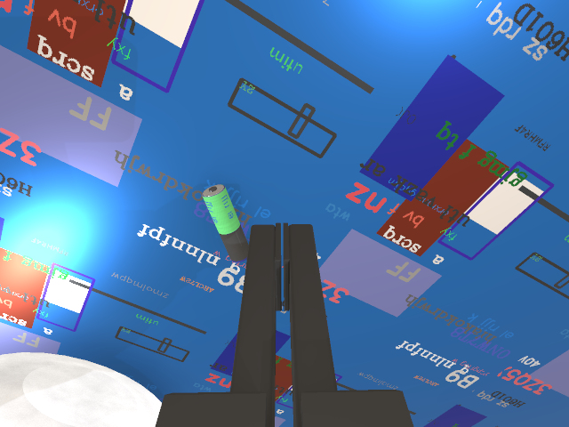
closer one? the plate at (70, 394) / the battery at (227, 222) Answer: battery
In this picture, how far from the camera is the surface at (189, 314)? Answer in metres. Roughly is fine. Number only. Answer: 0.27
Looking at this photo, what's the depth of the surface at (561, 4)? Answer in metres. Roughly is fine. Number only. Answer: 0.16
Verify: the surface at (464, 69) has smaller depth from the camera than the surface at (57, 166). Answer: Yes.
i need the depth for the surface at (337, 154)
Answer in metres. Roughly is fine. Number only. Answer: 0.20
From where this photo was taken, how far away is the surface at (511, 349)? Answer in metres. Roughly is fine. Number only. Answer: 0.28
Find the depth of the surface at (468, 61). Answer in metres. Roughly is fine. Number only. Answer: 0.17
